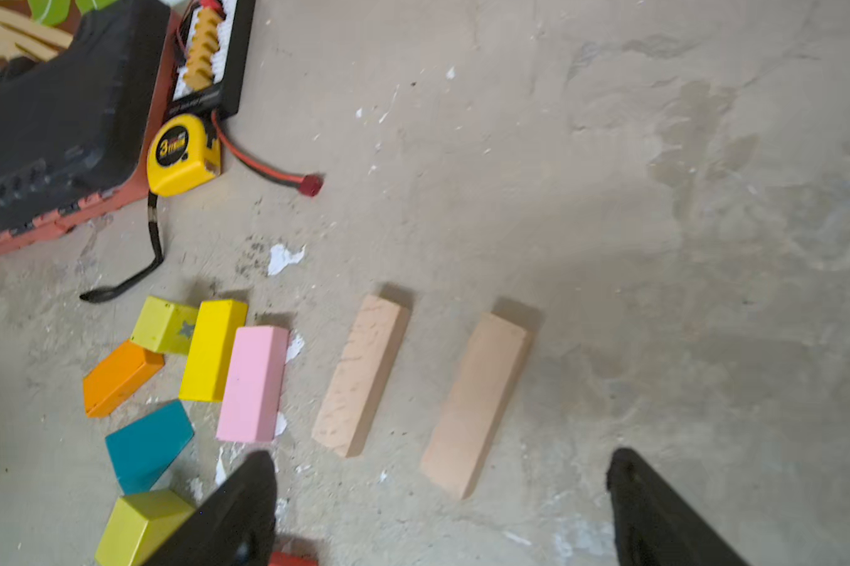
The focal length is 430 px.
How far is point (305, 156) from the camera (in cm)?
31.3
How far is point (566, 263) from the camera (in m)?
0.21
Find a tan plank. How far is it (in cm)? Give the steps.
Position in the image: (497, 350)
Edges: (448, 395), (502, 417)
Apparent size = √((502 − 448)² + (417 − 395)²) = 58 px
Real size ≈ 2.6 cm
Depth = focal length × real size / apparent size = 430 × 2.6 / 58 = 19.3 cm
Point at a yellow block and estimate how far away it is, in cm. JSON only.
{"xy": [221, 316], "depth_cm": 27.4}
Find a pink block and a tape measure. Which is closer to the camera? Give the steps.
Pink block: at (258, 352), depth ≈ 25.3 cm
Tape measure: at (183, 156), depth ≈ 32.7 cm
Comparison: 25.3 < 32.7
Closer to the camera: pink block
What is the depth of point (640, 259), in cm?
20.2
